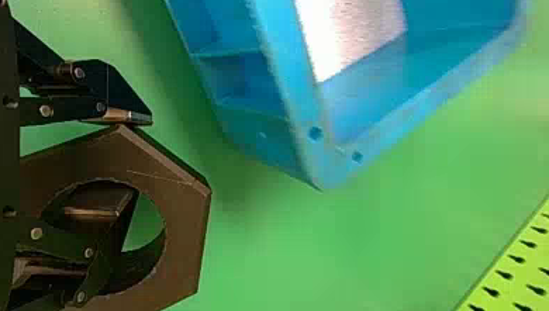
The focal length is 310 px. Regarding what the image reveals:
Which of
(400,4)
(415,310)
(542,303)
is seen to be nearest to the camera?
(400,4)

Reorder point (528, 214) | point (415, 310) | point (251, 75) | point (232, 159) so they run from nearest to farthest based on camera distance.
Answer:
point (251, 75) → point (232, 159) → point (415, 310) → point (528, 214)

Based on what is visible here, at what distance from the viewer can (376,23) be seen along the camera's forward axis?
27.6 cm

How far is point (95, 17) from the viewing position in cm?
17.5

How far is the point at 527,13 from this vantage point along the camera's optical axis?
23.5cm

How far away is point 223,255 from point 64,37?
19.1 centimetres

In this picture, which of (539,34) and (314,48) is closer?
(314,48)

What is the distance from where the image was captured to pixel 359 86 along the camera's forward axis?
0.732 ft

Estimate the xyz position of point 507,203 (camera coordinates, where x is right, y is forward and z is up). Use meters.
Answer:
(0.447, 0.576, -0.092)

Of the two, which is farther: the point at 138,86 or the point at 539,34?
the point at 539,34

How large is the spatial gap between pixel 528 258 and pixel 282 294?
0.575m

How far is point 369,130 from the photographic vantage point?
0.168 m

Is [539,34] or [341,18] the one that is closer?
[341,18]

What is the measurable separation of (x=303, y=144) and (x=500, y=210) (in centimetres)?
59.9

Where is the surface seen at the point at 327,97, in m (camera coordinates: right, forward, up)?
(0.039, 0.226, 0.043)

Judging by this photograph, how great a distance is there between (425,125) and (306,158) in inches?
11.21

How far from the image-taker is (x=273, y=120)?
0.504ft

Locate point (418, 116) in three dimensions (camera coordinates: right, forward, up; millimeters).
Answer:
(91, 190, 25)

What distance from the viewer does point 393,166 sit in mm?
356

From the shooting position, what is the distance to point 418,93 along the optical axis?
18.6cm

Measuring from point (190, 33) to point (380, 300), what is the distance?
40.3 cm

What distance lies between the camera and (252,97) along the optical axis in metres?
0.180
